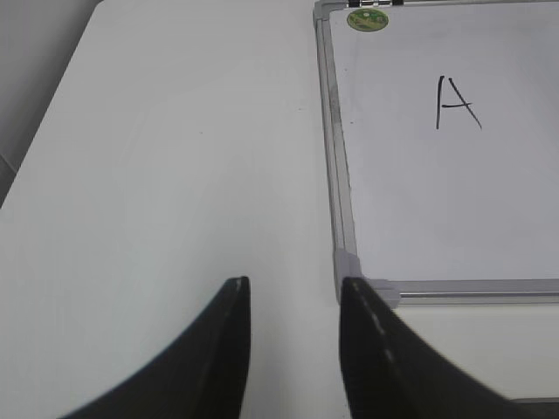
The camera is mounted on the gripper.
The distance between the lens and the surface at [24, 188] is 16.8 inches.
The distance between the lens and the surface at [381, 328] is 3.5 inches.
The distance between the lens and the surface at [224, 250] is 14.7 inches.
The distance between the lens and the surface at [120, 140] is 18.2 inches.
The distance between the lens and the surface at [149, 265] is 14.5 inches.
